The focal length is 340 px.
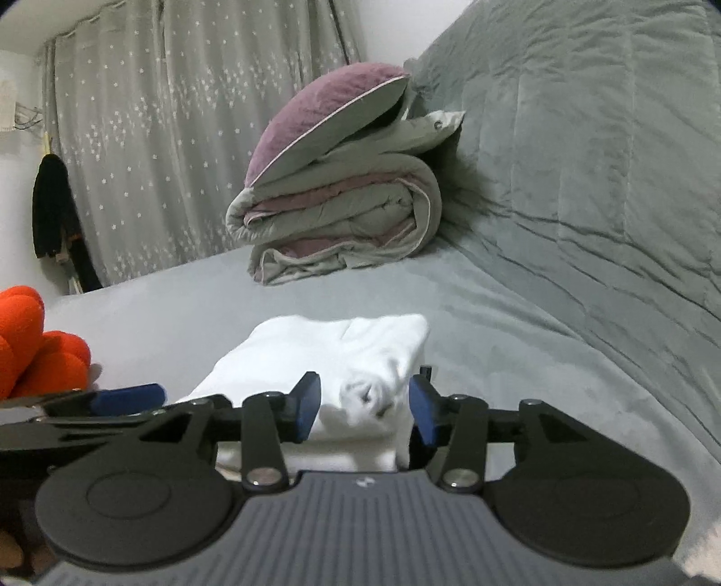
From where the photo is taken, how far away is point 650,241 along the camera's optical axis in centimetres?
27.2

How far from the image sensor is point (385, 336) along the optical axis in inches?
9.03

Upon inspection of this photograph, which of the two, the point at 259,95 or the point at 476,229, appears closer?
the point at 476,229

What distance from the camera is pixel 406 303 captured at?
0.549m

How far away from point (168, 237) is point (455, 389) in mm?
2266

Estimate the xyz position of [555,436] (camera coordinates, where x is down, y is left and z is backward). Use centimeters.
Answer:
(3.7, -5.1, -7.3)

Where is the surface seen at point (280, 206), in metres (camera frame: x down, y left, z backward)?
(-0.210, 0.190, -0.728)

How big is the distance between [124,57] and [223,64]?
87.0 centimetres

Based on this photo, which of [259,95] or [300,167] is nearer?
[300,167]

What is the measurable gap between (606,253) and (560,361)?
6.39 inches

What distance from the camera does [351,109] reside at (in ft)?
1.849

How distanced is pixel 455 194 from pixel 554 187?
0.344 metres

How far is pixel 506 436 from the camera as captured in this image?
0.273 feet

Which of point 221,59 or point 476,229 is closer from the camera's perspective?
point 476,229

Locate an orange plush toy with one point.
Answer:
(32, 343)

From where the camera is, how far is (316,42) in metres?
1.738

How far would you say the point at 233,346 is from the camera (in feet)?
1.747

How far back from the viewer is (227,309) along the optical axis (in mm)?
688
